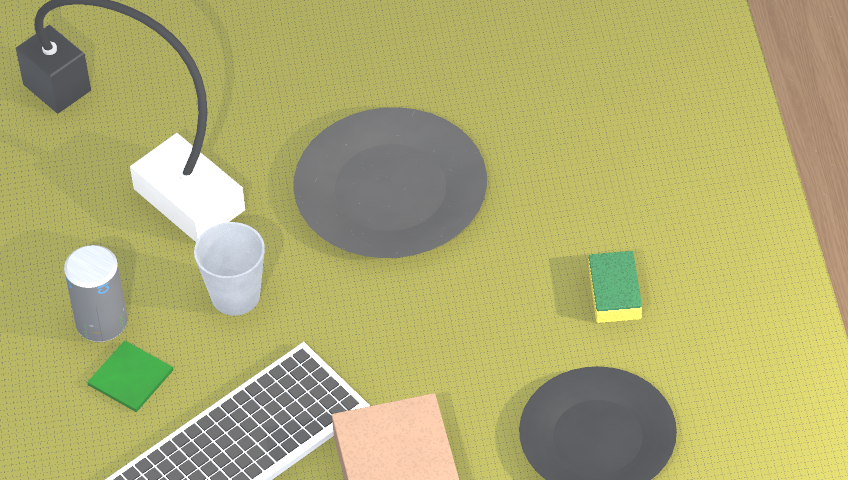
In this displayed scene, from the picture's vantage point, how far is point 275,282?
4.012 meters

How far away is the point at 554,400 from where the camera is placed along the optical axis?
12.699ft

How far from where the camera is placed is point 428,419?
380.6 centimetres

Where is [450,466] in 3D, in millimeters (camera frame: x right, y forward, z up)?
(32, 3763, -271)

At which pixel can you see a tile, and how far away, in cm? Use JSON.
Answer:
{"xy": [130, 376], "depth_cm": 392.0}

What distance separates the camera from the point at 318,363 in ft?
12.841

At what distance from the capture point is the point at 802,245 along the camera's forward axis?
4019 mm

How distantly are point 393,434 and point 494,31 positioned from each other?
27.95 inches

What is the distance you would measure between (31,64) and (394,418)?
0.749 m

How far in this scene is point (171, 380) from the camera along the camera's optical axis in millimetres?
3923

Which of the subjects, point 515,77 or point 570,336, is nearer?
point 570,336

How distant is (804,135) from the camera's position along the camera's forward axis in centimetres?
502.1

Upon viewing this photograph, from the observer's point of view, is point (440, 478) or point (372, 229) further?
point (372, 229)

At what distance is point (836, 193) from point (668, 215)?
0.951 m

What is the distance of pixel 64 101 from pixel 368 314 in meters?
0.540

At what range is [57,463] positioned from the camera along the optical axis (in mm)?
3852

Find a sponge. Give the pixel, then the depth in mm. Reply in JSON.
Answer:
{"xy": [615, 286], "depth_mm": 3950}

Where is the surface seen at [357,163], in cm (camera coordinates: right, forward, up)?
(-8.7, 412.3, 10.0)

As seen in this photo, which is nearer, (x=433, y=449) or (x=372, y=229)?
(x=433, y=449)
